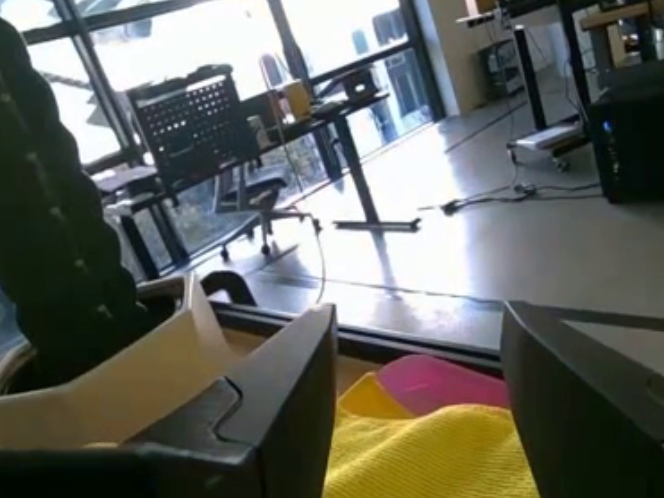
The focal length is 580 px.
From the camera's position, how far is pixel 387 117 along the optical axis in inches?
212.36

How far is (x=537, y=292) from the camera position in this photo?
2.27m

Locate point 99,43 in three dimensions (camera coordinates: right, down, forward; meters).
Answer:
(-1.571, -1.392, 3.967)

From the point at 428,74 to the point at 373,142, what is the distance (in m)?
1.00

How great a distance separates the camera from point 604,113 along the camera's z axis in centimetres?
266.4

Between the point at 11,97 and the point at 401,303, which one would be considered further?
the point at 401,303

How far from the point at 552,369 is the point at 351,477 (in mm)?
176

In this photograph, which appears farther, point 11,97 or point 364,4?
point 364,4

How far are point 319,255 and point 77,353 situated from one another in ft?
10.47

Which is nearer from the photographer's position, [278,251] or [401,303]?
[401,303]

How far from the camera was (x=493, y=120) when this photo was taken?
16.697 feet

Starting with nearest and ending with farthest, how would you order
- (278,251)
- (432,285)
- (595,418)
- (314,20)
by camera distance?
(595,418) → (432,285) → (278,251) → (314,20)

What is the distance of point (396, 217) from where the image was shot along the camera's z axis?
365.0 centimetres

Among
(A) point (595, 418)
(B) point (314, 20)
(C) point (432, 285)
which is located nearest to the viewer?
(A) point (595, 418)

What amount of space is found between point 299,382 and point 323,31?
531.3 centimetres

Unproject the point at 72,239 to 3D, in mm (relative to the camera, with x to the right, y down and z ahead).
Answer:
(-145, -6, 333)

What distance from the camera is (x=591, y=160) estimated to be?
11.362 feet

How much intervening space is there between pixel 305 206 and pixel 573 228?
226.8 cm

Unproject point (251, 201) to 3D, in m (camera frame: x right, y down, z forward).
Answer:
(-0.560, -0.339, 4.133)

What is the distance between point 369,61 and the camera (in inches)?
207.83

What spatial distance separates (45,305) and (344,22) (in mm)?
5262

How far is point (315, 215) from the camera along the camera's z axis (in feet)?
13.87

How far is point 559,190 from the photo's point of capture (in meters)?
3.18
